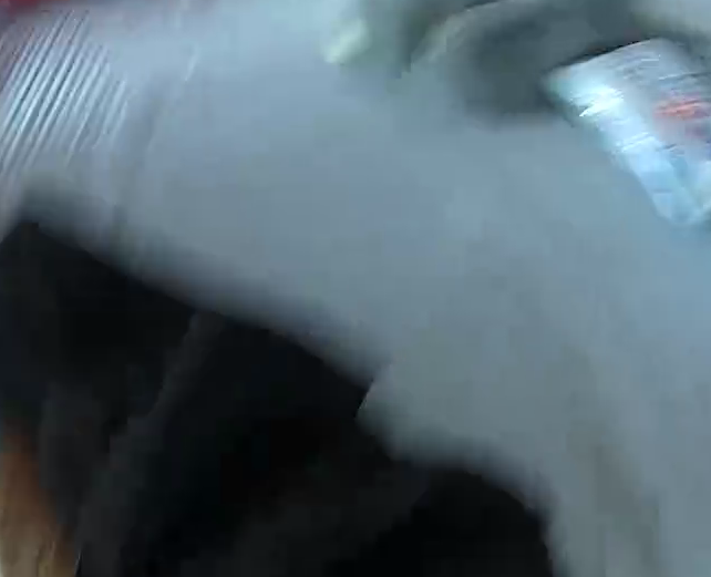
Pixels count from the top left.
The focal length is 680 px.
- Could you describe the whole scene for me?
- A plain grey surface fills most of the view, with big black shapes covering the lower left and bottom. A shiny pale item with a reddish mark sits at the upper right, near a dark blurry shape at the top, and there is a pale striped area at the upper left. Everything is smeared by motion, so fine details can't be made out.
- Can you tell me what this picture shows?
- It is a very blurry close view of a grey surface with a shiny packet-like item on the right and large black shapes along the bottom.
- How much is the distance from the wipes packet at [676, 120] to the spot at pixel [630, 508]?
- About 0.184 metres.
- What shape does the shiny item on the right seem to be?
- Roughly rectangular
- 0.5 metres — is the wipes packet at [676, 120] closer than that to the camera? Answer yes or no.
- Yes.
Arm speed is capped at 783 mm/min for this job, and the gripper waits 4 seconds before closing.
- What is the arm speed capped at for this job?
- The arm speed is capped at 783 mm/min.
